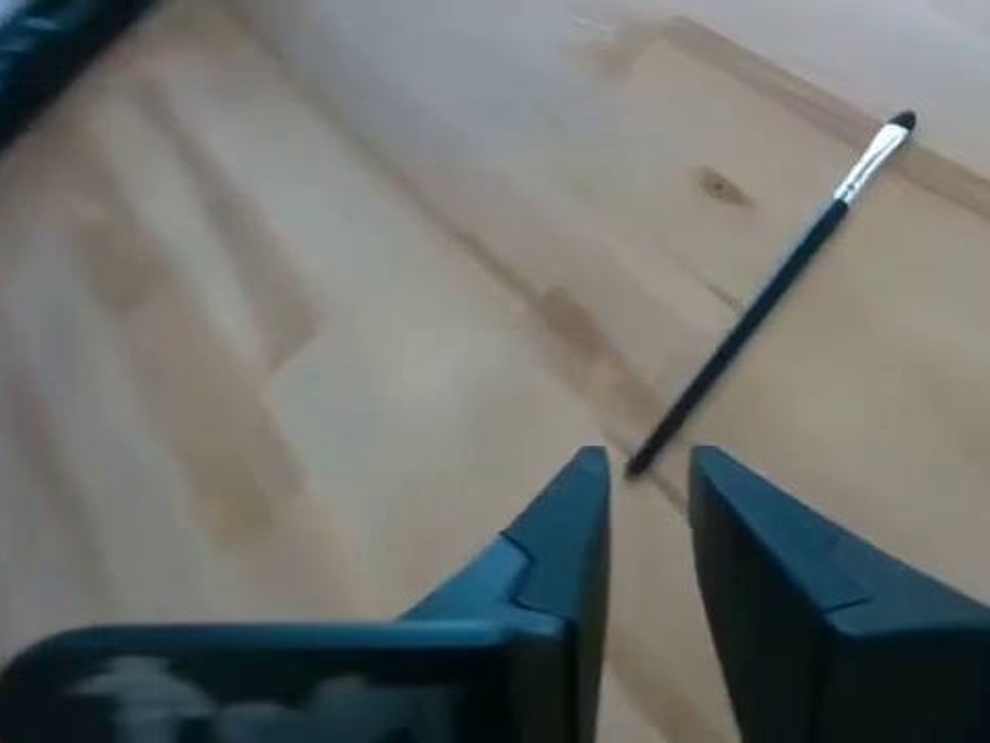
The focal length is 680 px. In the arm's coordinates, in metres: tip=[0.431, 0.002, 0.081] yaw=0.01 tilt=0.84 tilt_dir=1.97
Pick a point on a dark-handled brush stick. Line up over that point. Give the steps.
Dark-handled brush stick: at (896, 131)
Going straight down, the gripper lands at: (759, 549)
Gap right in the image ≈ 0.055 m
Gap up in the image ≈ 0.128 m
Image right, in the arm's axes = (cos(yaw), sin(yaw)) = (cos(0.01), sin(0.01)) = (1.000, 0.010)
Image up, in the arm's axes = (-sin(yaw), cos(yaw)) = (-0.010, 1.000)
Move = gap right * image right + gap up * image up = 0.055 * (1.000, 0.010) + 0.128 * (-0.010, 1.000) = (0.054, 0.129) m
Goal = tip + move = (0.431, 0.002) + (0.054, 0.129) = (0.485, 0.131) m
Length of the move = sqrt(0.054^2 + 0.129^2) = 0.140 m
Lined up to begin with (within 0.02 m)? 0.140 >= 0.02, so no
